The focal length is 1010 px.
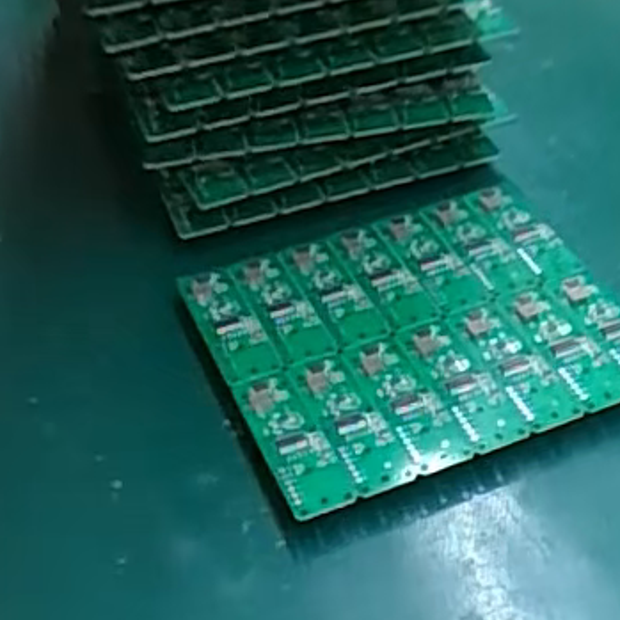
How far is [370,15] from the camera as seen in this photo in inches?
17.11

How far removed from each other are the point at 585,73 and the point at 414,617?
0.36m

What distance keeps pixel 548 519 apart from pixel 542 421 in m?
0.04

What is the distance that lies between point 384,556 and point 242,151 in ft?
0.65

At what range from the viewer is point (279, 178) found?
17.65 inches

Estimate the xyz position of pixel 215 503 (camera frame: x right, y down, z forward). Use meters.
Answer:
(-0.031, 0.065, 0.336)

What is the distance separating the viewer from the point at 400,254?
41.8 cm

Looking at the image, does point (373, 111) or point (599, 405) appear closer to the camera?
point (599, 405)

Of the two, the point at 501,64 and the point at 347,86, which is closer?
the point at 347,86

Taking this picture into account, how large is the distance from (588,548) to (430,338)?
10.5 centimetres

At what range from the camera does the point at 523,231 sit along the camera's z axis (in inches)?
16.83

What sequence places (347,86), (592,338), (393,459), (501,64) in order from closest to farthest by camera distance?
(393,459), (592,338), (347,86), (501,64)

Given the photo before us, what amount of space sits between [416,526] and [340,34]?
21.2 centimetres

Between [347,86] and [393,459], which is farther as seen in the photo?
[347,86]

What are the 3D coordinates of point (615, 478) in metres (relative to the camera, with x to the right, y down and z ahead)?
(0.103, 0.056, 0.327)

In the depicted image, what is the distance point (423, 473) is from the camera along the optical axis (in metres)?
0.33

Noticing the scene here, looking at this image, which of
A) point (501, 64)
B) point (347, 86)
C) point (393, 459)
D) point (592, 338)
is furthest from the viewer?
point (501, 64)

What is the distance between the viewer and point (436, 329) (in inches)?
15.04

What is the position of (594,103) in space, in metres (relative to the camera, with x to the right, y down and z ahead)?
(0.149, -0.106, 0.536)

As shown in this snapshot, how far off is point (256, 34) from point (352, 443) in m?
0.18

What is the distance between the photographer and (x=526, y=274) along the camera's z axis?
40.4 cm

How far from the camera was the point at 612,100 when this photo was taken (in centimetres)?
53.9

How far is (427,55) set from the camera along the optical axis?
1.440 ft
